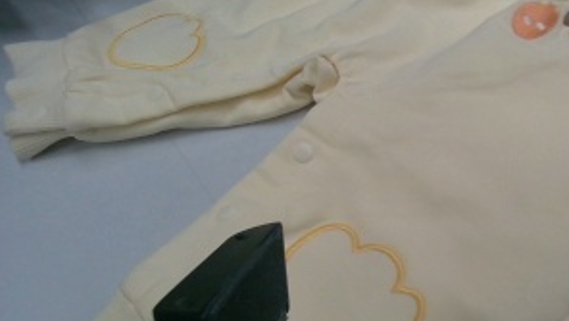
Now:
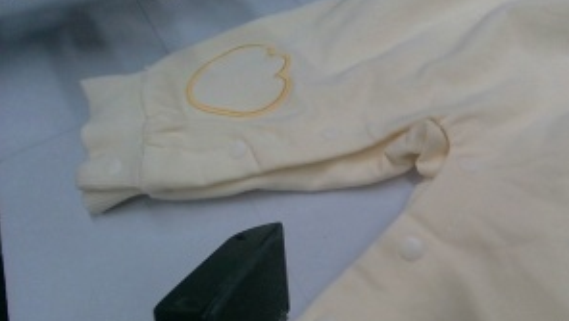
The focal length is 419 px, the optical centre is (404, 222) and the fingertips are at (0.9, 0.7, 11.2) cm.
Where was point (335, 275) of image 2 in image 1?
[240, 177]
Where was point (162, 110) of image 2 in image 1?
[83, 64]
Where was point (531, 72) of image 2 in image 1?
[415, 22]
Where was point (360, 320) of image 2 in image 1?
[259, 207]
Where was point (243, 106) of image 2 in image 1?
[161, 62]
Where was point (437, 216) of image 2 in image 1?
[325, 126]
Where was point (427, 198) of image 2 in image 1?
[317, 114]
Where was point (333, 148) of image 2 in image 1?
[241, 86]
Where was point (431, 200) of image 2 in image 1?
[320, 115]
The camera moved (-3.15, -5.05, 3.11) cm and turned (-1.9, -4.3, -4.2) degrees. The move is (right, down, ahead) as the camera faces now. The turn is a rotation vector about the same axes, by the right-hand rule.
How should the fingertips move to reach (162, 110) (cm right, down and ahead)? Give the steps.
Match in image 1: (83, 64)
Lens distortion: small
With the camera's turn undone = (83, 64) rotated by (1.9, 4.3, 4.2) degrees = (139, 35)
Parallax in y = 35 - 110 = -75 px
Pixels from centre = 35 - 222 = -187 px
Depth = (focal length · move down - pixels from centre · move ahead) / parallax = (419 · (-5.05) - (-187) · 3.11) / (-75) = (-2115.95 - (-581.57)) / (-75) = -1534.38 / (-75) = 20.5 cm
Right of the camera ≈ -12.0 cm
Down from the camera ≈ -5.5 cm
From the fingertips = (right, down, depth) - fingertips = (-12.0, -5.5, 20.5) - (0.9, 0.7, 11.2) = (-12.9, -6.2, 9.3) cm
Between the fingers? no
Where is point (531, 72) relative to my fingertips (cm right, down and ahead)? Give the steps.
Match in image 1: (415, 22)
Lens distortion: small
With the camera's turn undone = (415, 22) rotated by (1.9, 4.3, 4.2) degrees = (463, 6)
Parallax in x = 463 - 531 = -68 px
Pixels from centre = 463 - 404 = 59 px
Depth = (focal length · move right - pixels from centre · move ahead) / parallax = (419 · (-3.15) - 59 · 3.11) / (-68) = (-1319.85 - 183.49) / (-68) = -1503.34 / (-68) = 22.1 cm
Right of the camera = (x - centre x) · depth / focal length = (531 - 404) · 22.1 / 419 = 6.7 cm
Down from the camera = (y - centre y) · depth / focal length = (72 - 222) · 22.1 / 419 = -7.9 cm
From the fingertips = (right, down, depth) - fingertips = (6.7, -7.9, 22.1) - (0.9, 0.7, 11.2) = (5.8, -8.6, 10.9) cm
Between the fingers? no
